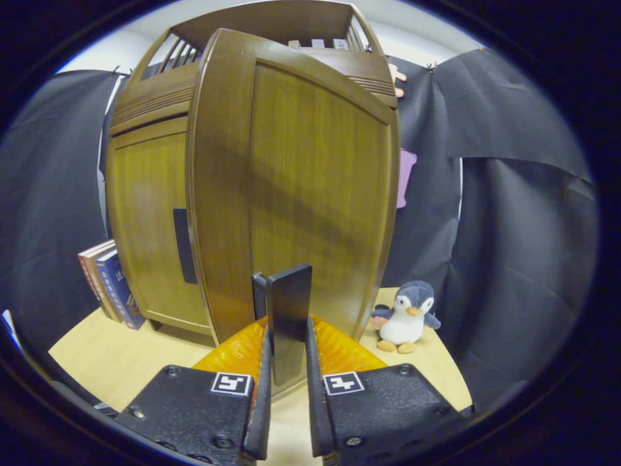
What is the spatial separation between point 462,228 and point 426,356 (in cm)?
71.1

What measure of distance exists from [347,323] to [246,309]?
24.2 centimetres

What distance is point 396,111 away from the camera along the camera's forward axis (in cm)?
25.3

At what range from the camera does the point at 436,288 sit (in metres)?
0.967

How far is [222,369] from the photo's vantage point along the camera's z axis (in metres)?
0.066

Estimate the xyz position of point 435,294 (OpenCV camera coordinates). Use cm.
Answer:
(71.6, 37.9, 96.6)

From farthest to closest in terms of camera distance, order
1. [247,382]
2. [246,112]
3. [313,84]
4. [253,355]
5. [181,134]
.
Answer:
[181,134], [313,84], [246,112], [253,355], [247,382]

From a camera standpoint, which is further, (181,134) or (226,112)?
(181,134)

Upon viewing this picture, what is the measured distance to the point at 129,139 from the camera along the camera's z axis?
23.5 cm

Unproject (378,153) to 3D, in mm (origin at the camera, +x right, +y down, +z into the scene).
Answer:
(92, -119, 247)

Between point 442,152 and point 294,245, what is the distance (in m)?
1.034

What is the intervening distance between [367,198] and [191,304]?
0.406 m

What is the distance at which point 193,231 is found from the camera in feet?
0.372

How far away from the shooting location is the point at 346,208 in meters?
0.228

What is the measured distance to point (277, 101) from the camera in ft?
0.412

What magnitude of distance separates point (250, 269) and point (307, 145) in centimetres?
12.4

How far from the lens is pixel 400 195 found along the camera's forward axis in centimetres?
86.4

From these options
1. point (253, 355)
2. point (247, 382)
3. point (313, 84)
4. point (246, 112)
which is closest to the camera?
point (247, 382)

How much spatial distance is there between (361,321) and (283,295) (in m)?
0.326

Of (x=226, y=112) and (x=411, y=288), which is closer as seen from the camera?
(x=226, y=112)

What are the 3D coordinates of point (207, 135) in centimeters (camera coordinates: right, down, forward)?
(-5.9, -6.7, 9.9)

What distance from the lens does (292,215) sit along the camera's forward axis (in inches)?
6.73

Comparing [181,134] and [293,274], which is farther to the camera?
[181,134]
